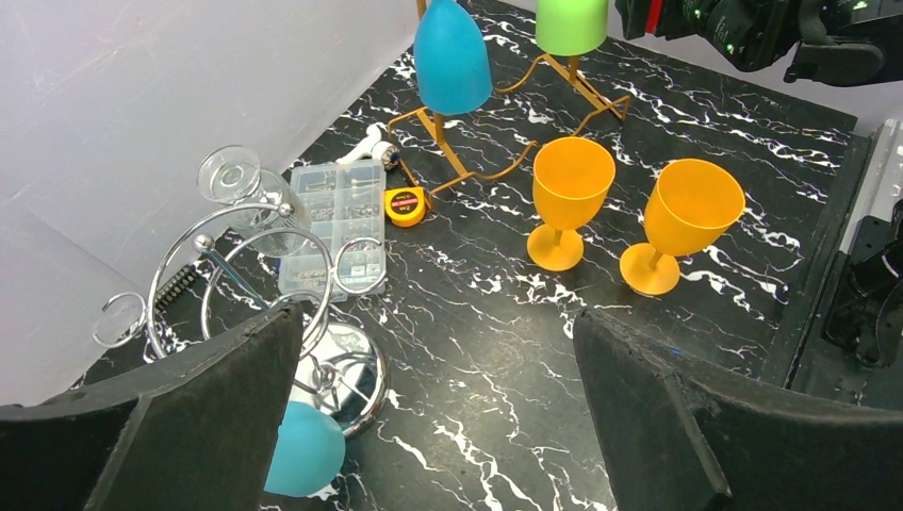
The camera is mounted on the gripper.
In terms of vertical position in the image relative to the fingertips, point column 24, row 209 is further up.
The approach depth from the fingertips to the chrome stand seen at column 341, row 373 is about 0.16 metres.
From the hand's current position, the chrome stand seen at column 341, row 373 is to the left.
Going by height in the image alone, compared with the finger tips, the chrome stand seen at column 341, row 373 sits lower.
